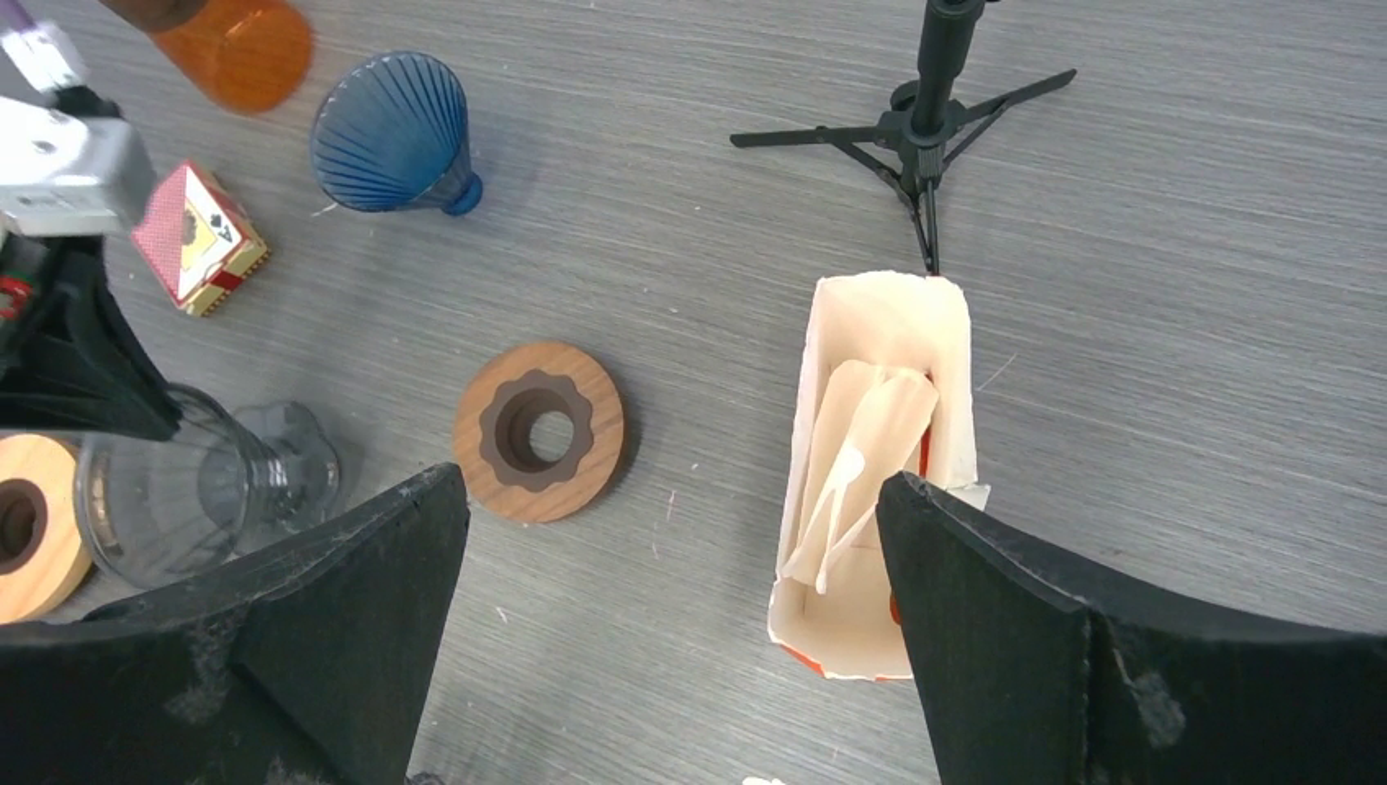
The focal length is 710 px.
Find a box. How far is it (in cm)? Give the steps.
Location: (200, 244)
Edge pixels: (156, 275), (235, 201)
Apparent span = √((235 - 156)² + (275 - 201)²) = 108 px
Actual span ≈ 7.1 cm
Distance = focal length × actual span / apparent span = 710 × 7.1 / 108 = 46.7 cm
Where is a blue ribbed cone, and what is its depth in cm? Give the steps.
Location: (388, 148)
Edge pixels: (395, 53), (395, 208)
Apparent span = 208 - 53 = 155 px
Actual span ≈ 8.4 cm
Distance = focal length × actual span / apparent span = 710 × 8.4 / 155 = 38.5 cm
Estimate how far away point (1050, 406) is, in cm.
36.0
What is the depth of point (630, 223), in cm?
42.8
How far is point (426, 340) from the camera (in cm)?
44.1
